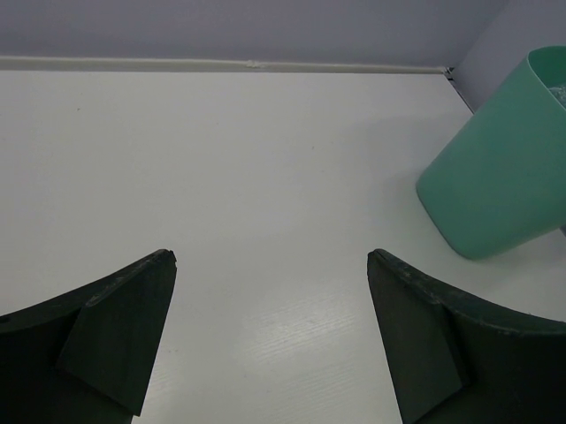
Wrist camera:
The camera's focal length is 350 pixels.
| true distance pixel (526, 400) to pixel (248, 302) | 0.389 m |
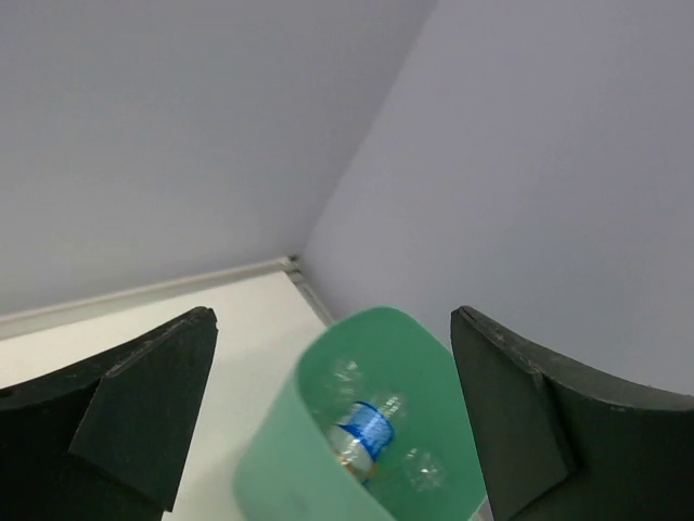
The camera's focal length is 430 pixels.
| true distance pixel (454, 433) to pixel (421, 107) | 0.476 m |
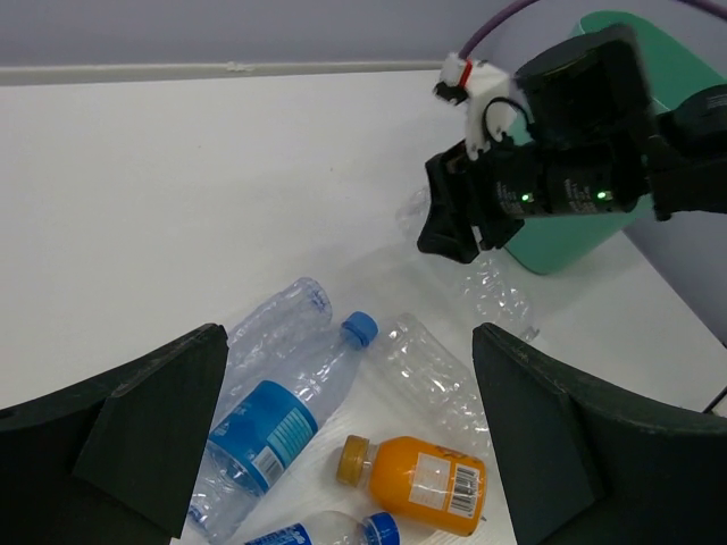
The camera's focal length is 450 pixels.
| true distance pixel (500, 147) to pixel (232, 343) | 0.281 m |
